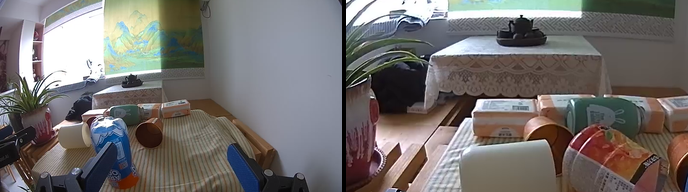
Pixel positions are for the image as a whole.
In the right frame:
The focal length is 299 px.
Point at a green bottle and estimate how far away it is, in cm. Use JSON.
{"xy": [600, 114], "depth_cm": 44.2}
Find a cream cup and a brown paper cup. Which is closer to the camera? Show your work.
Cream cup: at (506, 181), depth ≈ 29.9 cm
Brown paper cup: at (547, 130), depth ≈ 38.6 cm
Comparison: 29.9 < 38.6
Answer: cream cup
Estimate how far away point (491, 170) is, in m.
0.299
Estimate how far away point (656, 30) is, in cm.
181.1
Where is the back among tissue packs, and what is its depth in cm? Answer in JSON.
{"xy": [503, 114], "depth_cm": 49.6}
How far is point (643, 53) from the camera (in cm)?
186.7
